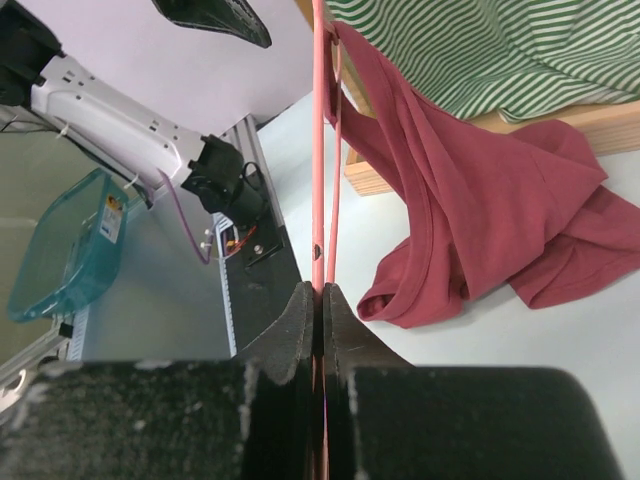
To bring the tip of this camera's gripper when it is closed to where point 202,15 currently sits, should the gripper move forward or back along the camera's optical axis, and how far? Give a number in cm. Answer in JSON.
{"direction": "forward", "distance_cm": 7.4}

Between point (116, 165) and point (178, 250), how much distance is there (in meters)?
0.280

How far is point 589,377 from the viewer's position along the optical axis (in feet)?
1.034

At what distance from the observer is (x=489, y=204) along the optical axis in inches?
13.00

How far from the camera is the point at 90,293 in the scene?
0.772 metres

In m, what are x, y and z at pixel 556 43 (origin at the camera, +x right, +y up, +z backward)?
(0.280, 0.240, -0.465)

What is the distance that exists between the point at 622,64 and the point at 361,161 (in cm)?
30.3

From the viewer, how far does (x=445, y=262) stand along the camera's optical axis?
352 millimetres

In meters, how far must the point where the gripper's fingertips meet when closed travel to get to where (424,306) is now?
0.253

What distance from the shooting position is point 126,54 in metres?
0.711

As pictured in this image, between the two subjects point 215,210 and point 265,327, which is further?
point 215,210

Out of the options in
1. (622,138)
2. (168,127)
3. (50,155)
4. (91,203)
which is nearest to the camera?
(622,138)

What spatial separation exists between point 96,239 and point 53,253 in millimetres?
235

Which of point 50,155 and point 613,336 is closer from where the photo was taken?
point 613,336

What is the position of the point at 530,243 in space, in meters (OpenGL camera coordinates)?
(0.181, -0.001, -0.341)

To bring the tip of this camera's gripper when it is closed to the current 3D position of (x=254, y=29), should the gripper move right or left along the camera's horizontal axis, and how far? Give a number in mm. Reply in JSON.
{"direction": "left", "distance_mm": 35}

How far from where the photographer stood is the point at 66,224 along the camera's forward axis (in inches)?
36.82

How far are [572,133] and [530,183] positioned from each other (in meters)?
0.069

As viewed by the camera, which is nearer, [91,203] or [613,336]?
[613,336]

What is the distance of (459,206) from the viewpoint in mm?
308

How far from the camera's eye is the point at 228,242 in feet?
2.154

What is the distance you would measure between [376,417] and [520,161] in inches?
13.78

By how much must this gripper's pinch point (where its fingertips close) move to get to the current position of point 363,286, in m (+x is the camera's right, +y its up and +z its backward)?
(0.049, -0.037, -0.327)

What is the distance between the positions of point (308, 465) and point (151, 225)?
0.847 m

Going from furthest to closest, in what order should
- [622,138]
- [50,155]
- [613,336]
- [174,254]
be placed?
[50,155]
[174,254]
[622,138]
[613,336]

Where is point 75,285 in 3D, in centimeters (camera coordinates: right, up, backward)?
(-47.6, -8.2, -74.0)

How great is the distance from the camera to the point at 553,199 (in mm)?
336
